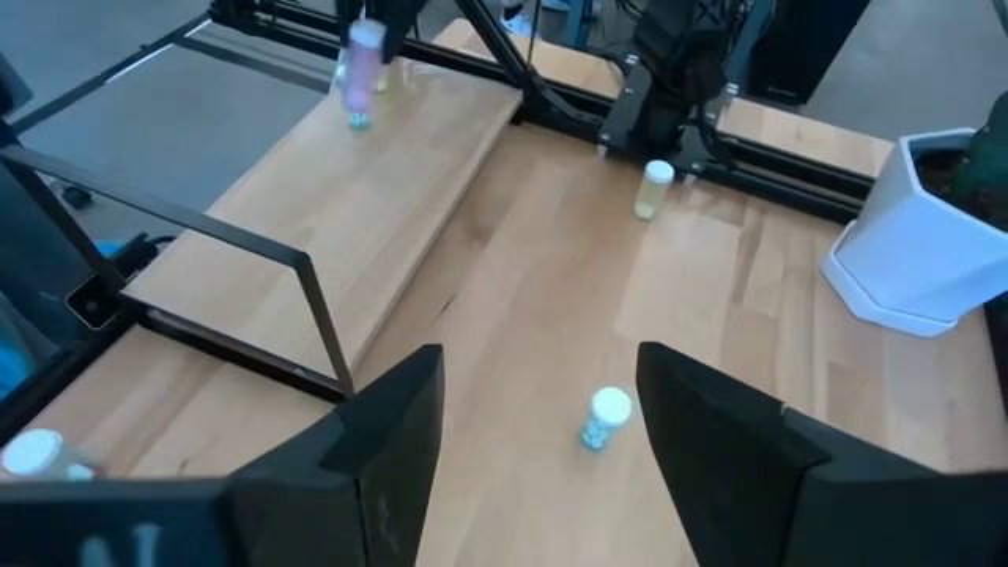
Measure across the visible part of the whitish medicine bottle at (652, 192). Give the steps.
Actual size ~ 6.6 cm
Opposite edges: (644, 220), (663, 161)
Size in pixels = sqrt((663 - 644)**2 + (220 - 161)**2) = 62 px
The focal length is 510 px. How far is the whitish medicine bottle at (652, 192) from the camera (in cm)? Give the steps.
Depth = focal length * actual size / size in pixels = 510 * 6.6 / 62 = 54.3 cm
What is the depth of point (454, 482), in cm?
37.3
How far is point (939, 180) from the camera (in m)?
0.421
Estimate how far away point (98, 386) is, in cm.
39.6
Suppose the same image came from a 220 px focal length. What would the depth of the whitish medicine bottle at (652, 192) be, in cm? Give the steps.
Depth = focal length * actual size / size in pixels = 220 * 6.6 / 62 = 23.4 cm
